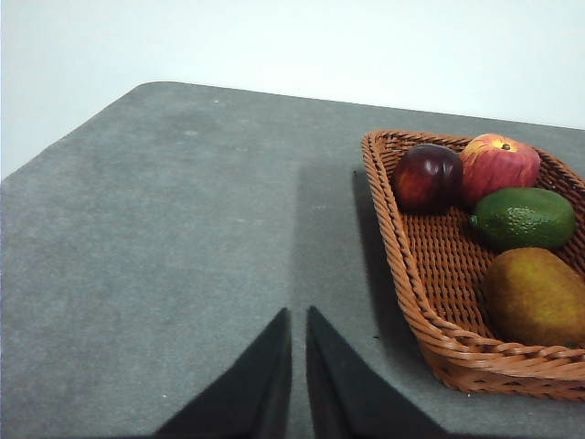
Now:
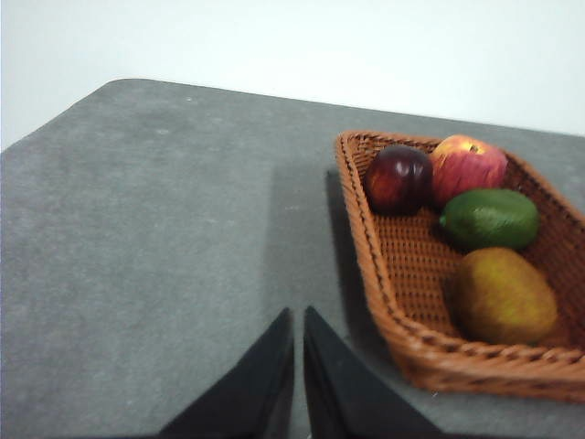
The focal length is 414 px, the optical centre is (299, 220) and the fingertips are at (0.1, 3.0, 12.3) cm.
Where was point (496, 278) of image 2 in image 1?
[531, 278]
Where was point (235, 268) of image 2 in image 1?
[264, 266]
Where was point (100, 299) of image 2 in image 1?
[134, 295]
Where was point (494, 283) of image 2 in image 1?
[530, 282]
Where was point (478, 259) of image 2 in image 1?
[512, 258]
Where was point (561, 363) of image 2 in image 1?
out of view
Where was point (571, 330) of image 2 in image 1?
out of view
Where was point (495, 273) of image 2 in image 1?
[531, 272]
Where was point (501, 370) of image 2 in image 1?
[538, 371]
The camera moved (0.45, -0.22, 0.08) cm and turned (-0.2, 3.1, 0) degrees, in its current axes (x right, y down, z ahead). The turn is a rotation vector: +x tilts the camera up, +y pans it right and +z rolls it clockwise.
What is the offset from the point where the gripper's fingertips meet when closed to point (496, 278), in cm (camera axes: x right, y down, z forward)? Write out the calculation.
In image 1: (531, 278)
Lens distortion: small
With the camera's turn undone = (531, 278) rotated by (0.2, -3.1, 0) degrees = (502, 275)
Disparity in x = 502 − 496 = 6 px, too small to triangulate
Estimated depth ≈ 26.3 cm
Right of the camera = (x − centre x) × depth ÷ focal length = (496 − 299) × 26.3 ÷ 414 = 12.5 cm
Down from the camera = (y − centre y) × depth ÷ focal length = (278 − 220) × 26.3 ÷ 414 = 3.7 cm
Offset = (right, down, depth) − fingertips = (12.5, 3.7, 26.3) − (0.1, 3.0, 12.3) = (12.4, 0.7, 14.0) cm
Between the fingers? no
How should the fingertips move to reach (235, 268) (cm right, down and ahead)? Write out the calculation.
In image 1: (264, 266)
Lens distortion: small
With the camera's turn undone = (264, 266) rotated by (0.2, -3.1, 0) degrees = (241, 265)
Disparity in x = 241 − 235 = 6 px, too small to triangulate
Estimated depth ≈ 32.2 cm
Right of the camera = (x − centre x) × depth ÷ focal length = (235 − 299) × 32.2 ÷ 414 = -5.0 cm
Down from the camera = (y − centre y) × depth ÷ focal length = (268 − 220) × 32.2 ÷ 414 = 3.7 cm
Offset = (right, down, depth) − fingertips = (-5.0, 3.7, 32.2) − (0.1, 3.0, 12.3) = (-5.1, 0.7, 19.9) cm
Between the fingers? no
